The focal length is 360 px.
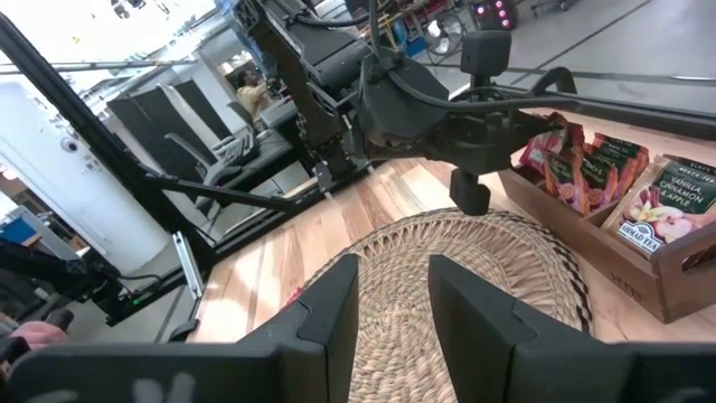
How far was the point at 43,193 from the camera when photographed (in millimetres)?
3368

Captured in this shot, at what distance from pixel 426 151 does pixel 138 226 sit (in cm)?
419.6

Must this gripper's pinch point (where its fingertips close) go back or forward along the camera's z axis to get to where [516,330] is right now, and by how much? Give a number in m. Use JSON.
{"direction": "back", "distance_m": 0.047}

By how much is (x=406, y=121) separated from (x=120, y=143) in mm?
640

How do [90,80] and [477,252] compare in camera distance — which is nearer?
[477,252]

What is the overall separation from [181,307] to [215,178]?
1.813 ft

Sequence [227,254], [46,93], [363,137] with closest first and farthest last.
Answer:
[363,137] < [46,93] < [227,254]

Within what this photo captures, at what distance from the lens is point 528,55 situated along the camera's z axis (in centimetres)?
330.2

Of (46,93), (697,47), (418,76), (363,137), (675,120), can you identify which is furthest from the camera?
(697,47)

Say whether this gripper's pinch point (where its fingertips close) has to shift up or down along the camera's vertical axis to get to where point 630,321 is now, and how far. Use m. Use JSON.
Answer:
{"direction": "down", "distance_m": 0.071}

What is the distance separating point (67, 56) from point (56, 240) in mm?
1770

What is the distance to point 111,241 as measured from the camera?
3693 millimetres

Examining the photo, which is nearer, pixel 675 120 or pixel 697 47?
pixel 675 120

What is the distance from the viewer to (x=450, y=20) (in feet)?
15.182

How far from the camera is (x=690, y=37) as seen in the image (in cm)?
215.1

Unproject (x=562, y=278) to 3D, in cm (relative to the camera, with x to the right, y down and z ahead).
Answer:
(18.5, 6.8, 32.8)

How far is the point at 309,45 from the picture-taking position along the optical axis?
1.258 feet

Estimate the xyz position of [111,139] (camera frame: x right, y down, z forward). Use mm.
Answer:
(-461, -118, 673)

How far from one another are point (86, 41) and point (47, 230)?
1.859 m

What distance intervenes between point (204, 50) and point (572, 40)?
3622 mm

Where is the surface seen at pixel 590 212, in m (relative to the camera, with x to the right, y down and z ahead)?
(0.202, 0.008, 0.315)

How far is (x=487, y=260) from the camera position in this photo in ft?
1.286

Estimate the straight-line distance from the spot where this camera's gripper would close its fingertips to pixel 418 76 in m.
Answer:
0.219

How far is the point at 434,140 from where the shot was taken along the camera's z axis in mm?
351

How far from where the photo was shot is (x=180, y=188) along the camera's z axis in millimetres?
730

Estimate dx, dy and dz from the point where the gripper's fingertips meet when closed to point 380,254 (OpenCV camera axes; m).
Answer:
(0.020, 0.052, 0.388)
